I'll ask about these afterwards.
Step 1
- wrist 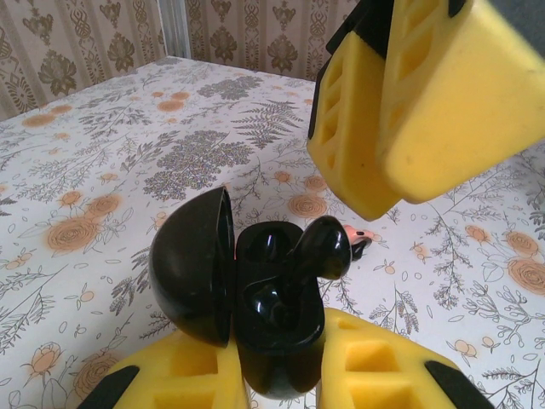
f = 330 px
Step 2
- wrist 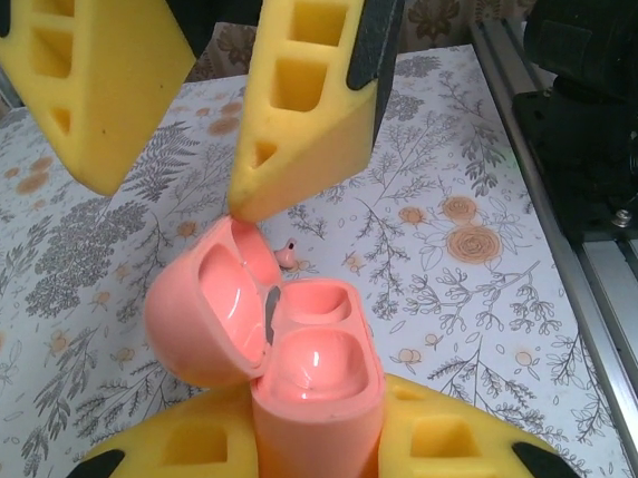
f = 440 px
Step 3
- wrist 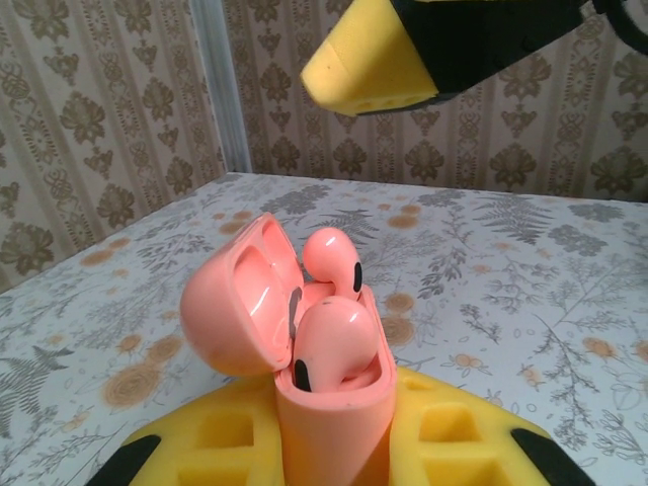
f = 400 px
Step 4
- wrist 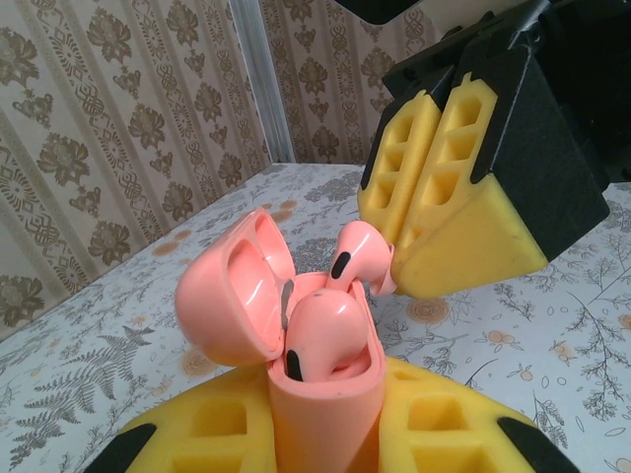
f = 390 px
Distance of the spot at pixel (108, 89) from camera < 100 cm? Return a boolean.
True
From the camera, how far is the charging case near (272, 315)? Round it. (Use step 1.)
Around 7 cm
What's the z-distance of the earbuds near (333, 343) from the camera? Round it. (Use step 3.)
Around 7 cm
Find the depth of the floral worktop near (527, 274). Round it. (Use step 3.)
Around 40 cm
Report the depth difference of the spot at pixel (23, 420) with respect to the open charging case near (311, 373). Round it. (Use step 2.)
Around 22 cm
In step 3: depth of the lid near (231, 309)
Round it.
Around 6 cm
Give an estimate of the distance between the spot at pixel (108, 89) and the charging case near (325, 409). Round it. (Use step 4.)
Around 64 cm
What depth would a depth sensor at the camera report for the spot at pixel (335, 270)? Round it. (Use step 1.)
Around 7 cm
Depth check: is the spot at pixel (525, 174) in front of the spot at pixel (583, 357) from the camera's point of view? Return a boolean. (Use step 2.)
False
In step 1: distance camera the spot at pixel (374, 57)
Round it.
Around 11 cm
